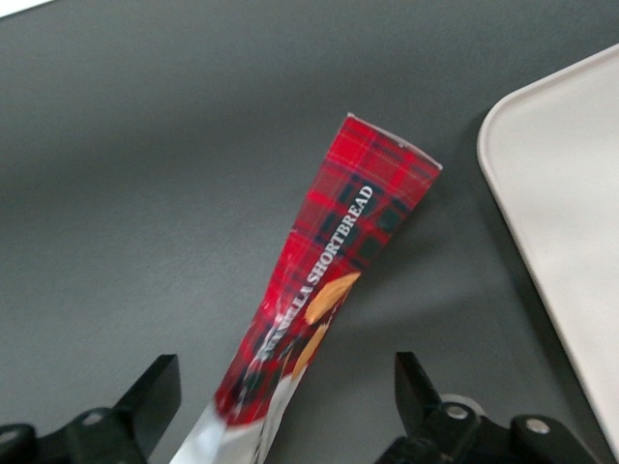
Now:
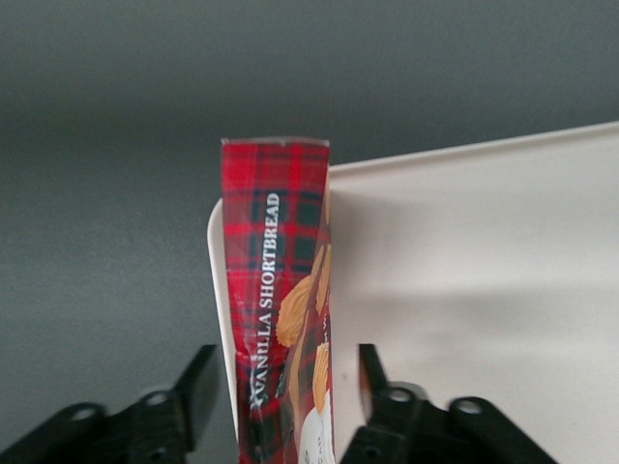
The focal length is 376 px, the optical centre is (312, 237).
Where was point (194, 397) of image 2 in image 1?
on the gripper
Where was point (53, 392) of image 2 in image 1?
[366, 353]
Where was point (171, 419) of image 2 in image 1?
on the gripper
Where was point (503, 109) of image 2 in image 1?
out of view
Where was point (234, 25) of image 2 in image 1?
out of view
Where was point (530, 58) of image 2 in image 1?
out of view
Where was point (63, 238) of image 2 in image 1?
hidden
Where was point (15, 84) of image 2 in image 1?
[228, 68]
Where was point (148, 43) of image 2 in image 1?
out of view
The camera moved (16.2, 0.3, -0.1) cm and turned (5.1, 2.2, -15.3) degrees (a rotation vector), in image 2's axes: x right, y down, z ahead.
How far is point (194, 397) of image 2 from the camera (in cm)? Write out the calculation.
Same point in image 1: it moves with the camera, so can't triangulate
Depth ≈ 12.4 cm
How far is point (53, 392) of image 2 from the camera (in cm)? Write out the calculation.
Same point in image 1: (366, 353)
Lens distortion: small
With the camera's turn undone = (366, 353) rotated by (-5.1, -2.2, 15.3) degrees = (315, 399)
Disparity in x = 315 - 53 = 262 px
Pixels from centre = 315 - 312 = 3 px
Depth = (focal length * move right - pixels from centre * move ahead) / disparity = (376 * 16.2 - 3 * (-0.1)) / 262 = (6091.2 - (-0.3)) / 262 = 6091.5 / 262 = 23.2 cm
